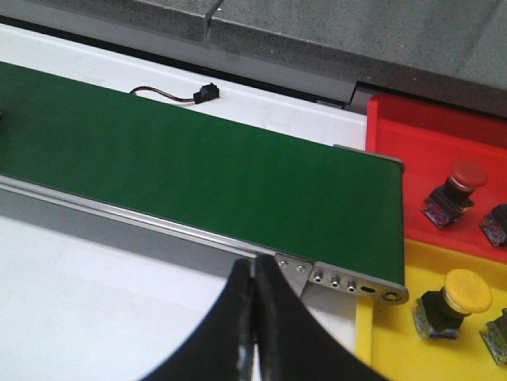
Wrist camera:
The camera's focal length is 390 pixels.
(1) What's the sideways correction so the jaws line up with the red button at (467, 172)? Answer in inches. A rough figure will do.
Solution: right 9 inches
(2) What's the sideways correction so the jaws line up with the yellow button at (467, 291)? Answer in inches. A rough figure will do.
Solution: right 7 inches
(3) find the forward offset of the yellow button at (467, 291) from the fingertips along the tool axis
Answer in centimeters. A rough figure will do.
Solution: 17 centimeters
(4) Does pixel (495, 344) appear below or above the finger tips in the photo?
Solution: below
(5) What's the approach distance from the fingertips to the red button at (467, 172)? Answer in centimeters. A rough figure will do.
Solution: 29 centimeters
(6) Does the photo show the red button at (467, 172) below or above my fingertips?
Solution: above
